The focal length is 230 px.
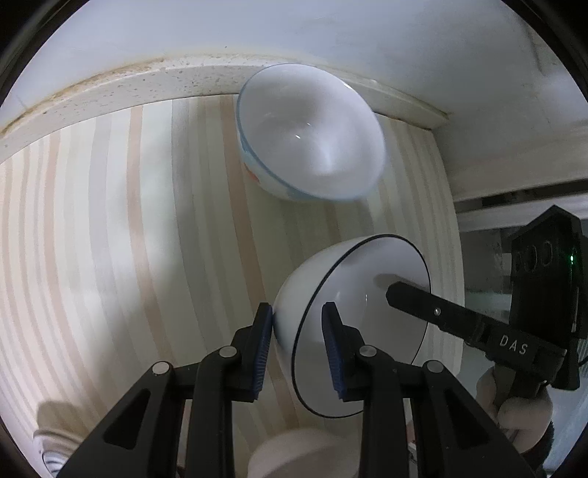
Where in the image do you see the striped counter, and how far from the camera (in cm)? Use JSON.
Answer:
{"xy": [110, 239], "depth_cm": 13.6}

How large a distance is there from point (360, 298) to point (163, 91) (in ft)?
0.86

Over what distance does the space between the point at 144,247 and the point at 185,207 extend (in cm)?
4.7

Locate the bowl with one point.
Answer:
(353, 324)

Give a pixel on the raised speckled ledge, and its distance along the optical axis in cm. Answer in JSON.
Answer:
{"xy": [176, 81], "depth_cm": 14.9}

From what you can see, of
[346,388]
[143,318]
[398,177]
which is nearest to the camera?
[346,388]

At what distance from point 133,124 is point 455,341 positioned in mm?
571

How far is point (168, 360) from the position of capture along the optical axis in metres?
0.15

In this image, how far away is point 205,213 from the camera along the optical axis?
172 millimetres

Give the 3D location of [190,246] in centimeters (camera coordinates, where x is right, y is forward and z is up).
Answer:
(-8.4, 16.5, 0.0)

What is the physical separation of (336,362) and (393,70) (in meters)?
0.30

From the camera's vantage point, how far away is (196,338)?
16.0 centimetres

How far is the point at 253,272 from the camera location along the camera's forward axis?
0.18 metres

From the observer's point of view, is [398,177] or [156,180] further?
[398,177]

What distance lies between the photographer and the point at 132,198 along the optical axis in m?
0.14

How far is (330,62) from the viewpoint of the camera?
0.581ft

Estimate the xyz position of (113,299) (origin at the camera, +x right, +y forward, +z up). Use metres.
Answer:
(-0.148, 0.133, -0.042)

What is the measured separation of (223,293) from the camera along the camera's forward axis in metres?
0.17

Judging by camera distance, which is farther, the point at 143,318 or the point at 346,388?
the point at 143,318

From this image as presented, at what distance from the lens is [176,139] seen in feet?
0.53
